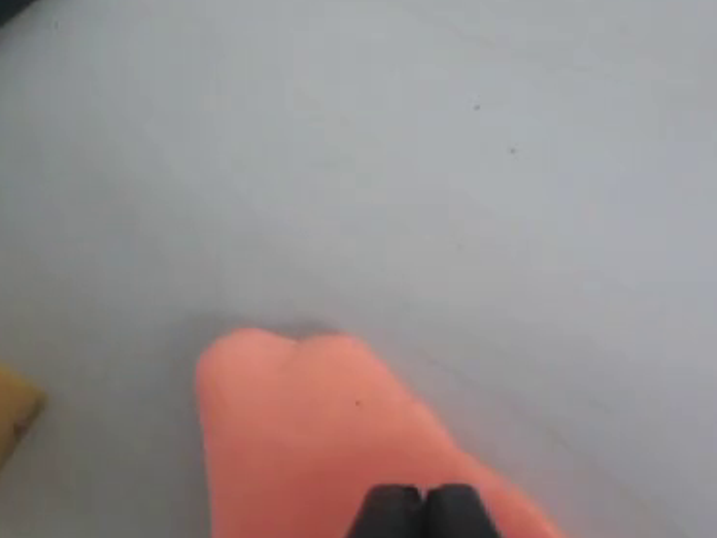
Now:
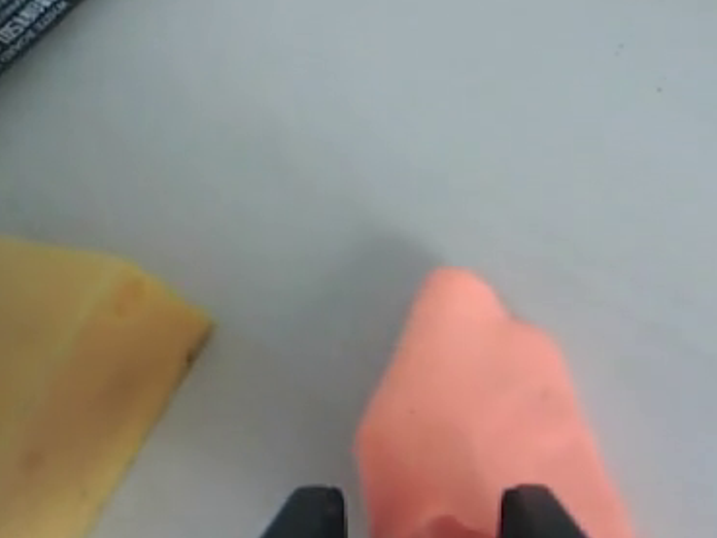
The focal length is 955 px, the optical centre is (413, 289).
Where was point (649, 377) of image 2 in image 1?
[494, 447]
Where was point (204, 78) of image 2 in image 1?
[66, 140]
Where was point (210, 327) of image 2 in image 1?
[41, 398]
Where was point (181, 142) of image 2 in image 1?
[36, 204]
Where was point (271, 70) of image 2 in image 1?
[132, 131]
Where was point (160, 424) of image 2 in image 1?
out of view
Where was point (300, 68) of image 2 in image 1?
[162, 129]
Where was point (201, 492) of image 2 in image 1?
out of view
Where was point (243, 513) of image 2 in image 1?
out of view
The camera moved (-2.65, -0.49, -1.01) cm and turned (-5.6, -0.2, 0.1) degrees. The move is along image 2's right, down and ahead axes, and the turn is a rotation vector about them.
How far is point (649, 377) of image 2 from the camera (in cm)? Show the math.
Match in image 1: (494, 447)
Lens distortion: small
With the camera's turn undone = (494, 447) rotated by (5.6, 0.2, -0.1) degrees = (497, 352)
Shift in x = 497 − 649 = -152 px
Pixels from centre = 497 − 413 = 84 px
Depth = (focal length × move right − pixels from centre × move ahead) / shift = (955 × (-2.65) − 84 × (-1.01)) / (-152) = (-2530.75 − (-84.84)) / (-152) = -2445.91 / (-152) = 16.1 cm
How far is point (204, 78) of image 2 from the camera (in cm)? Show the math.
Match in image 1: (66, 140)
Lens distortion: small
With the camera's turn undone = (66, 140) rotated by (5.6, 0.2, -0.1) degrees = (62, 43)
Shift in x = 62 − 204 = -142 px
Pixels from centre = 62 − 413 = -351 px
Depth = (focal length × move right − pixels from centre × move ahead) / shift = (955 × (-2.65) − (-351) × (-1.01)) / (-142) = (-2530.75 − 354.51) / (-142) = -2885.26 / (-142) = 20.3 cm
